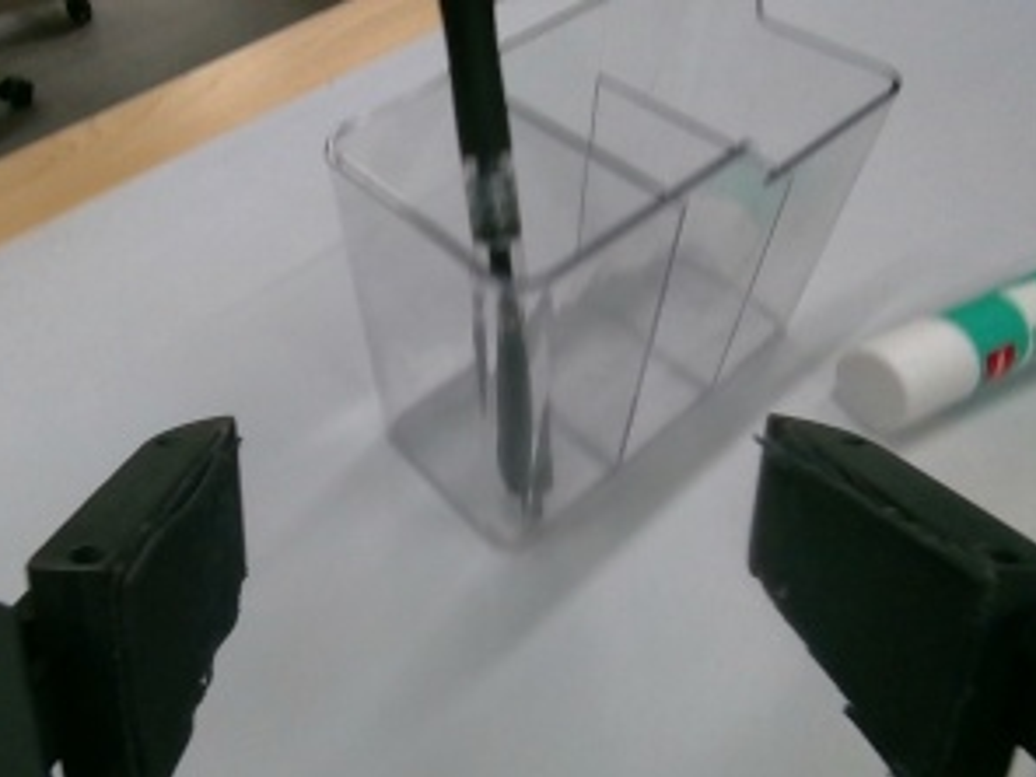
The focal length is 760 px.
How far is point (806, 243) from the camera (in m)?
0.203
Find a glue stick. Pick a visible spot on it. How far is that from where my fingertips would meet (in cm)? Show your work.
Where the fingertips would meet: at (482, 470), depth ≈ 11.4 cm
Glue stick: at (918, 369), depth ≈ 20.5 cm
Forward = object depth − fingertip depth = 20.5 − 11.4 = 9.1 cm
Right of the fingertips ≈ 12.6 cm
Down from the fingertips ≈ -2.1 cm
Distance = √(forward² + right² + down²) = √(9.1² + 12.6² + (-2.1)²) = 15.7 cm
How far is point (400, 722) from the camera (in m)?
0.185
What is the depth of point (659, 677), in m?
0.186
